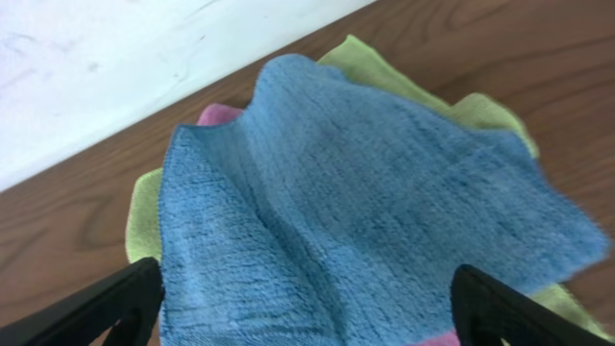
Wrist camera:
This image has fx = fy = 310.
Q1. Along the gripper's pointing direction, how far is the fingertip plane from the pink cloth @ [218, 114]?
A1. approx. 7.2 inches

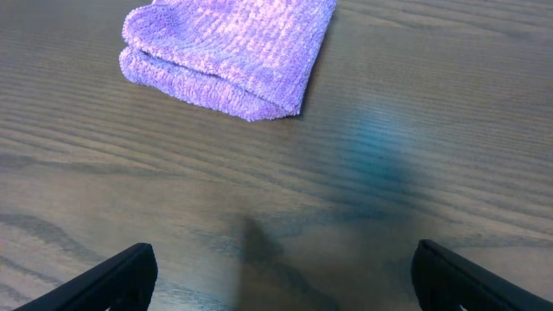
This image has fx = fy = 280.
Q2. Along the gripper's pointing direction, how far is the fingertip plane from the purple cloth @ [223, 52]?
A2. approx. 6.2 inches

